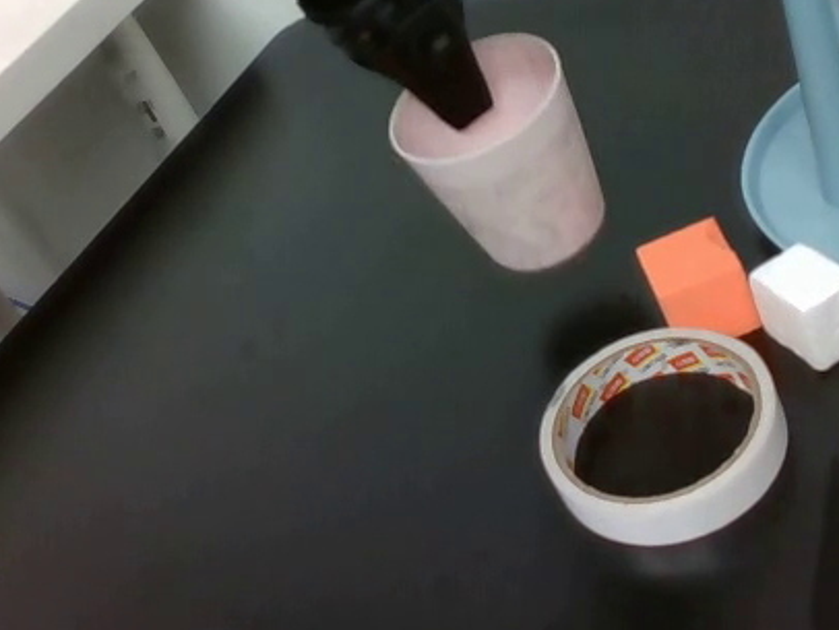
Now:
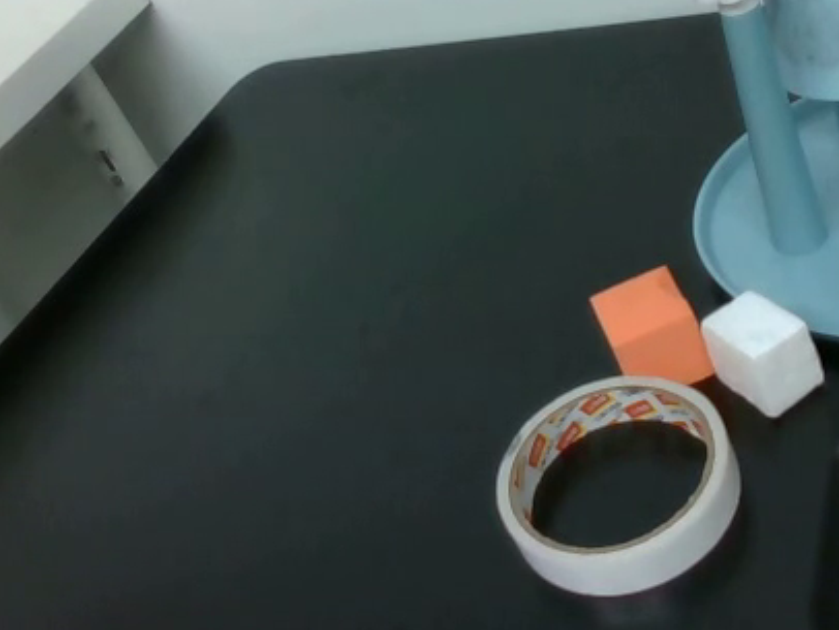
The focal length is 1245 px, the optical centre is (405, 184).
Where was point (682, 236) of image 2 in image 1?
[730, 188]
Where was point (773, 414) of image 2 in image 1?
[822, 367]
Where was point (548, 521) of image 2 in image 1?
[591, 470]
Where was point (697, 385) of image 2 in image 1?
[744, 337]
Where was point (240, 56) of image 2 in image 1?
[282, 6]
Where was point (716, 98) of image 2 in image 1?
[765, 48]
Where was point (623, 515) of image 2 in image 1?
[667, 466]
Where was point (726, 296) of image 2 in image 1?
[775, 248]
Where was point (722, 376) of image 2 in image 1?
[769, 329]
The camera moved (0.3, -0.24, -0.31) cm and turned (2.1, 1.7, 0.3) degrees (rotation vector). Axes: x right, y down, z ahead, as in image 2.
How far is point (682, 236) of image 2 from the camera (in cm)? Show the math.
In image 1: (730, 188)
Lens distortion: small
Corrected for the turn = (730, 188) rotated by (-2.1, -1.7, -0.3) degrees = (691, 232)
Shift in x = 691 - 682 = 9 px, too small to triangulate
Estimated depth: about 56.8 cm
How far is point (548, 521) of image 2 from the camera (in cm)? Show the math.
In image 1: (591, 470)
Lens distortion: small
Corrected for the turn = (591, 470) rotated by (-2.1, -1.7, -0.3) degrees = (557, 516)
Shift in x = 557 - 548 = 9 px, too small to triangulate
Estimated depth: about 46.2 cm
